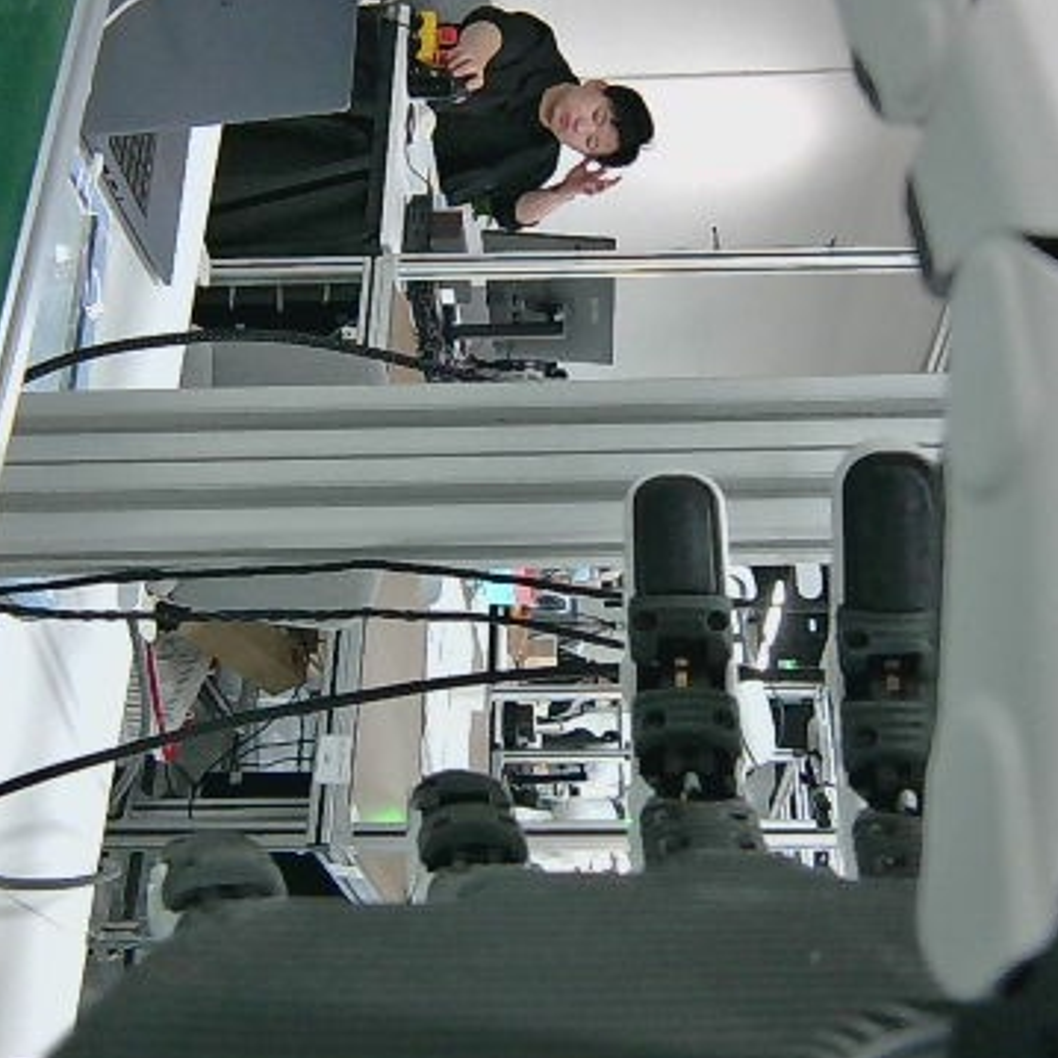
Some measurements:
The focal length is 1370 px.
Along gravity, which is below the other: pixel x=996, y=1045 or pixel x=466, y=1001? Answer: Pixel x=466, y=1001
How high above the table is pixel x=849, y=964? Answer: 15.2 centimetres
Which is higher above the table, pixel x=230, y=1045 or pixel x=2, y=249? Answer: Pixel x=230, y=1045
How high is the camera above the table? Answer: 13.4 centimetres
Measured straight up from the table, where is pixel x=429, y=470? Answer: 8.7 centimetres
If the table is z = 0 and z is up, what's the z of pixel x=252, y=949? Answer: 11.2 centimetres
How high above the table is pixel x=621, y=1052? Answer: 13.7 centimetres
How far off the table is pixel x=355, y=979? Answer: 12.0 centimetres
